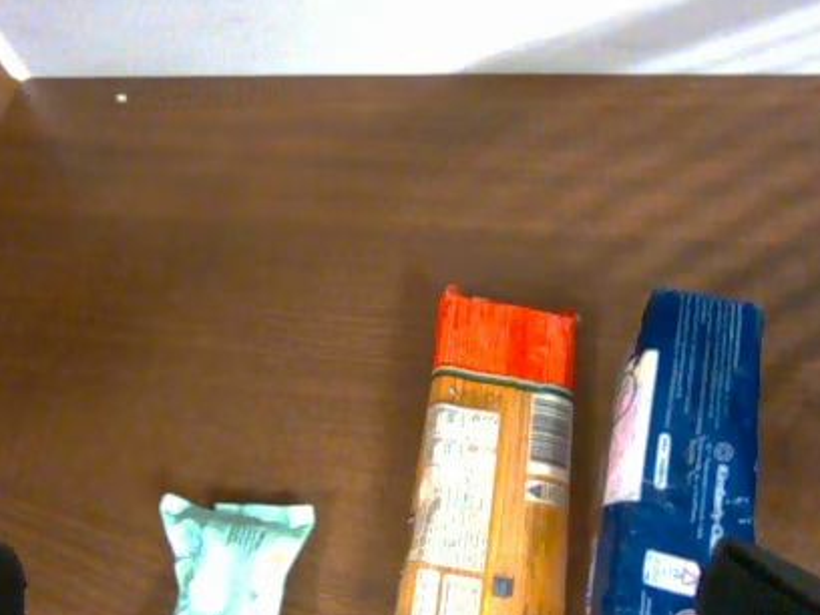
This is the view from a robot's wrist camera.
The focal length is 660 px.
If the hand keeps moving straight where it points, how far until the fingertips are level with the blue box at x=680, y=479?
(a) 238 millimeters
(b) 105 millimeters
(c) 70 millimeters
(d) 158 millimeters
(d) 158 millimeters
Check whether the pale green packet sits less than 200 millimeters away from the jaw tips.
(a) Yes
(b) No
(b) No
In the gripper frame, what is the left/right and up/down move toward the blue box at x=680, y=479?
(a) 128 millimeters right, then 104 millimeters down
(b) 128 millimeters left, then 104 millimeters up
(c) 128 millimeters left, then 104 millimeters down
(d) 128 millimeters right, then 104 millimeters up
(a) 128 millimeters right, then 104 millimeters down
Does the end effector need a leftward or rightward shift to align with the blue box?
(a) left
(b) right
(b) right
